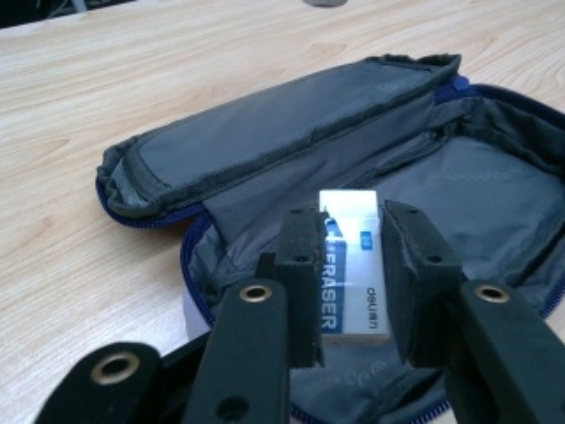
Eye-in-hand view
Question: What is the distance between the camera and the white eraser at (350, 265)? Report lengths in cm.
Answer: 10 cm

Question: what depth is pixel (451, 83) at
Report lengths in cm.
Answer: 23 cm

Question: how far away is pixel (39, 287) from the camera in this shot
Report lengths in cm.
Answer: 19 cm

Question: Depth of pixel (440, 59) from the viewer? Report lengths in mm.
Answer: 233 mm

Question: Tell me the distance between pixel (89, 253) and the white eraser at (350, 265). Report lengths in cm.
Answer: 16 cm

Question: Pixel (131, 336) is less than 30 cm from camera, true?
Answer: yes

